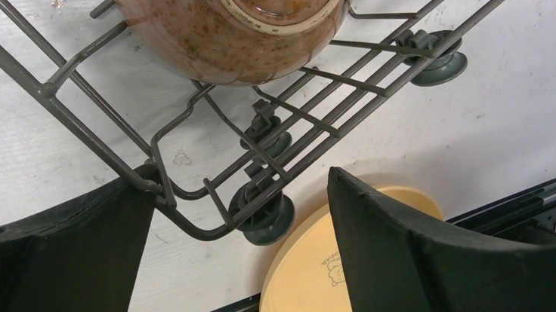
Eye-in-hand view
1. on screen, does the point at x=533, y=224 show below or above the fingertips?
Below
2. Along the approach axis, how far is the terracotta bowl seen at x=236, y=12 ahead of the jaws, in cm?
Roughly 3.4 cm
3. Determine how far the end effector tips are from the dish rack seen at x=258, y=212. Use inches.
Roughly 0.8 in
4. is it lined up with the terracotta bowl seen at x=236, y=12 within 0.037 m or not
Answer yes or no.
No
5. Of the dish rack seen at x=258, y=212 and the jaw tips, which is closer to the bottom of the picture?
The dish rack seen at x=258, y=212
